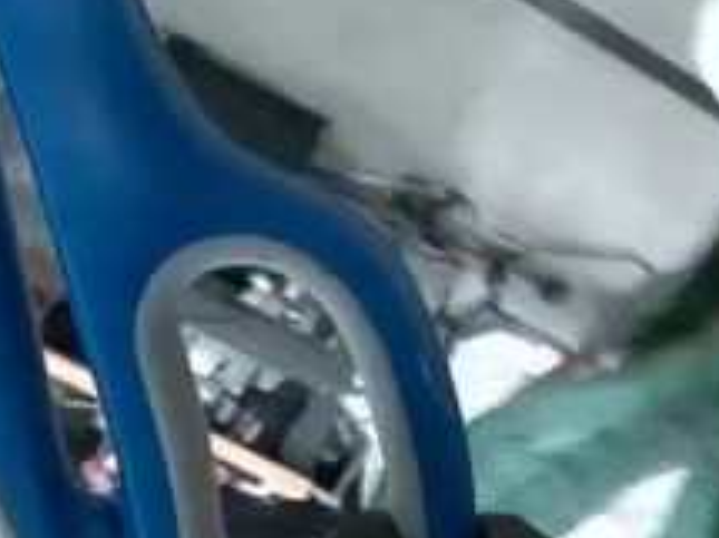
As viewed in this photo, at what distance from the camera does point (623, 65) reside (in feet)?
6.438

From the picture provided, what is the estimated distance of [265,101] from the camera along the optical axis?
2.629 meters

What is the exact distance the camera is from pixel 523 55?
6.759 feet

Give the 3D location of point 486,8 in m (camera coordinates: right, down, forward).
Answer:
(0.224, -0.456, 1.972)

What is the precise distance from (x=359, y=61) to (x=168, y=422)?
2.283 metres

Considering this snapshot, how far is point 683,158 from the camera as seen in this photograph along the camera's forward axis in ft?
7.055

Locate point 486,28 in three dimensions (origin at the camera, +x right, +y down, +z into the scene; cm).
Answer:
(23.1, -43.3, 202.7)

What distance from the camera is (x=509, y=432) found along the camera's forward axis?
0.626 feet

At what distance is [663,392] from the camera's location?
0.187 meters

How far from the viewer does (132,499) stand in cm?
9.9

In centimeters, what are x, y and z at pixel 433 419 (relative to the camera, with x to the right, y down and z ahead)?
(0.7, 1.4, 9.7)

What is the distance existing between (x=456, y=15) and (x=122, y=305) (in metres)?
2.003

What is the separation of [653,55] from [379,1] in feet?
1.703

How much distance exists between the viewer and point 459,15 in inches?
79.90

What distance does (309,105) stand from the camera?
2617 mm

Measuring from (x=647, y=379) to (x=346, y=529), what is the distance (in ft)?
0.325

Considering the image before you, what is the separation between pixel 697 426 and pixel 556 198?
2361 millimetres

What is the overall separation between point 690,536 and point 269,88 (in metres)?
2.494
